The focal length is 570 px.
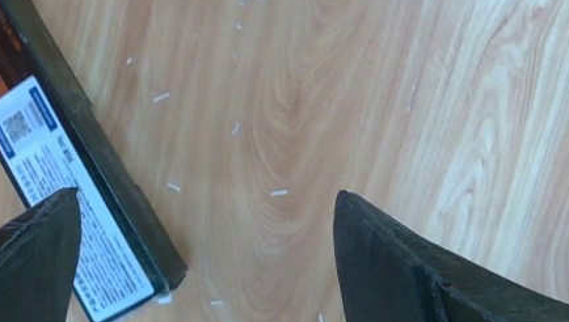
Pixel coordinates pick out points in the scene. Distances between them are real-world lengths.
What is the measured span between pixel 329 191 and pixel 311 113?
0.134ft

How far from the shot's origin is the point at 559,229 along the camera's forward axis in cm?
28.4

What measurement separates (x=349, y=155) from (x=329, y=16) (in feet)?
0.23

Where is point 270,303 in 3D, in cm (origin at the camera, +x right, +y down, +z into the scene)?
(-0.8, 7.5, 30.4)

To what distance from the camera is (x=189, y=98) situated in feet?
0.97

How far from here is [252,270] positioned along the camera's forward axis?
0.30 m

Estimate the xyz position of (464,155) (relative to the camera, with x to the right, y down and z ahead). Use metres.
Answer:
(0.085, -0.003, 0.285)

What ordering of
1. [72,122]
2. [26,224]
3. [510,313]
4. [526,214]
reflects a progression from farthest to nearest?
[526,214], [72,122], [26,224], [510,313]

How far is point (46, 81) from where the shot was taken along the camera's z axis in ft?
0.86

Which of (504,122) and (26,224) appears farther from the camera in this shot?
(504,122)

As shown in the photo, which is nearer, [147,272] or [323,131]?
[147,272]

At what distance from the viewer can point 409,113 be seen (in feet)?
0.94

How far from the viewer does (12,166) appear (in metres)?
0.27

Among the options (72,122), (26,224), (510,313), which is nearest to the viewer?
(510,313)

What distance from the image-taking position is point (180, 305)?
310 mm

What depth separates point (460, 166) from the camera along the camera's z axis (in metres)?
0.28

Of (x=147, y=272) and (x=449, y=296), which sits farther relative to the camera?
(x=147, y=272)

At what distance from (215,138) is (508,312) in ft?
0.73

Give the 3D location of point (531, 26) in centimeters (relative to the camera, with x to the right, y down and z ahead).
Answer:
(11.3, -6.2, 27.4)

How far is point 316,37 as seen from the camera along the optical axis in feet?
0.94

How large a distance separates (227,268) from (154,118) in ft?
0.29

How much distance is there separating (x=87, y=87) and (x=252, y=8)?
101 mm

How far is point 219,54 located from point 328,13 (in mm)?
59
